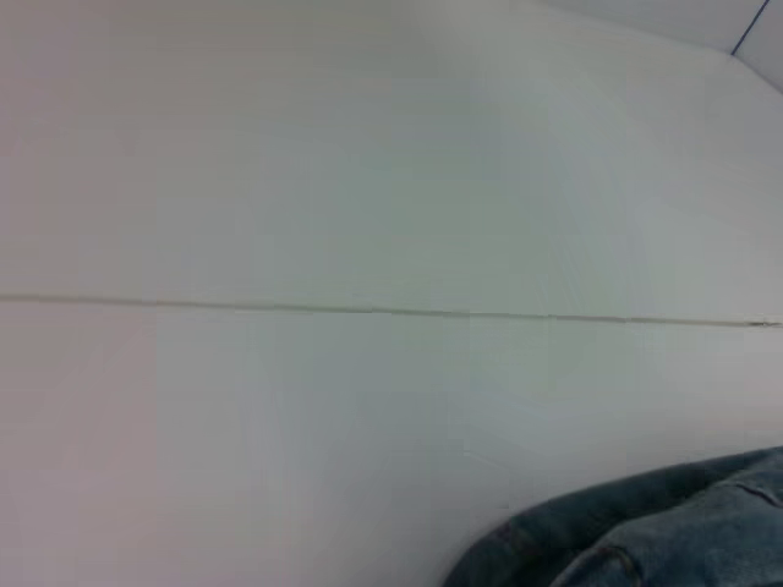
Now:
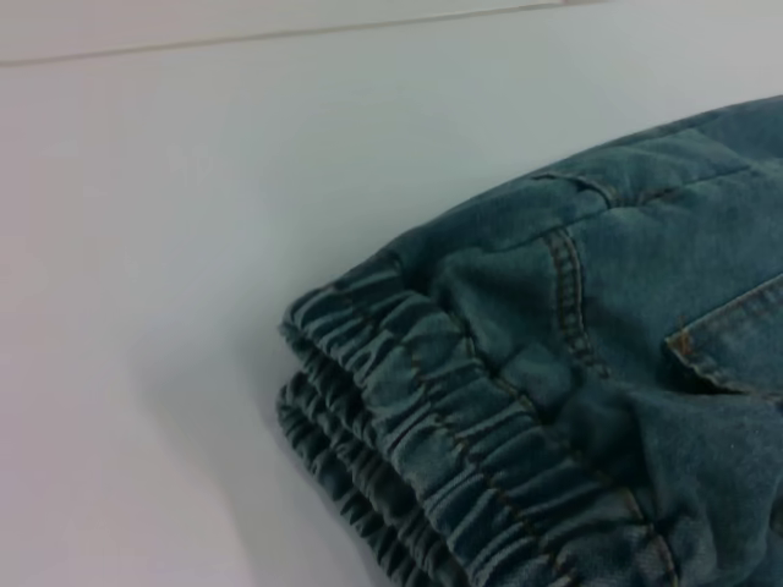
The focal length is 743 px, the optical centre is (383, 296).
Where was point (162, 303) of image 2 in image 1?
[257, 555]
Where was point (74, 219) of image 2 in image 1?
[195, 455]
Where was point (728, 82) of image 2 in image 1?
[779, 422]
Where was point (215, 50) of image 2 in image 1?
[336, 314]
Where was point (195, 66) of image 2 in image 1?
[317, 325]
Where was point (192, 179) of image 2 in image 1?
[300, 432]
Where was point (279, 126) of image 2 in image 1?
[380, 394]
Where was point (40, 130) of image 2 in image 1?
[181, 364]
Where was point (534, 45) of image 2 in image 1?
[606, 355]
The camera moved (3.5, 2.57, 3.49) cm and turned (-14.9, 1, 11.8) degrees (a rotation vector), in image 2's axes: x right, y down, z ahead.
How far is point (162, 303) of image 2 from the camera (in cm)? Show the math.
In image 1: (257, 555)
Lens distortion: small
Corrected for the turn = (257, 555) rotated by (14.9, -1, -11.8) degrees = (285, 374)
Disparity in x = 285 − 162 = 123 px
Pixels from centre = 285 − 383 = -98 px
Depth = (focal length × move right − pixels from centre × move ahead) ÷ disparity = (743 × 3.5 − (-98) × 3.49) ÷ 123 = (2600.5 − (-342.02)) ÷ 123 = 2942.52 ÷ 123 = 23.9 cm
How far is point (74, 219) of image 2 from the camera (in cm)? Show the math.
In image 1: (195, 455)
Lens distortion: small
Corrected for the turn = (195, 455) rotated by (14.9, -1, -11.8) degrees = (203, 296)
Disparity in x = 203 − 74 = 129 px
Pixels from centre = 203 − 383 = -180 px
Depth = (focal length × move right − pixels from centre × move ahead) ÷ disparity = (743 × 3.5 − (-180) × 3.49) ÷ 129 = (2600.5 − (-628.2)) ÷ 129 = 3228.7 ÷ 129 = 25.0 cm
